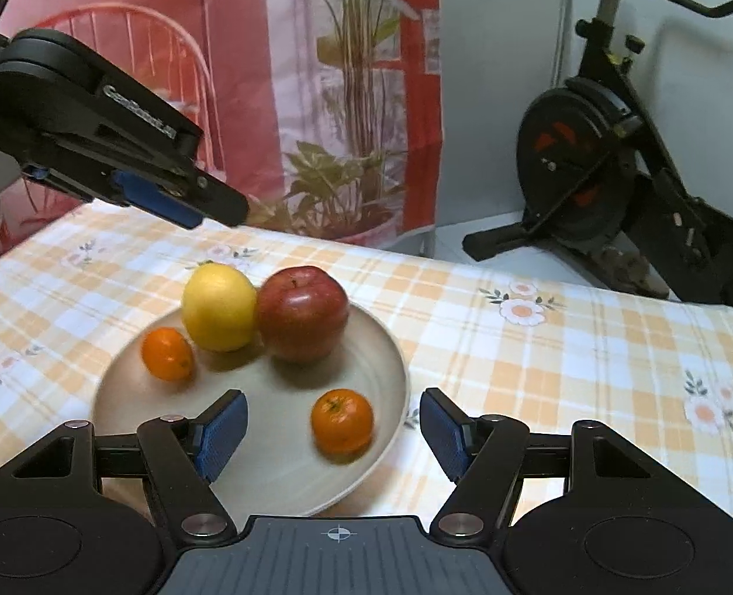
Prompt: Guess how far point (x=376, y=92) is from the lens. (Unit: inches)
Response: Close to 31.4 in.

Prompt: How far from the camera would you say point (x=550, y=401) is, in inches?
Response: That's 10.2 in.

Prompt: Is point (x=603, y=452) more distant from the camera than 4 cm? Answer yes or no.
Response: Yes

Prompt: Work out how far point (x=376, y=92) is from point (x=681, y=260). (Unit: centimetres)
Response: That's roughly 80.9 cm.

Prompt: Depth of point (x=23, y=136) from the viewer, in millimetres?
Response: I'd say 118 mm.

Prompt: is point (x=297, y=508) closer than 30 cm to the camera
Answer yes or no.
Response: Yes

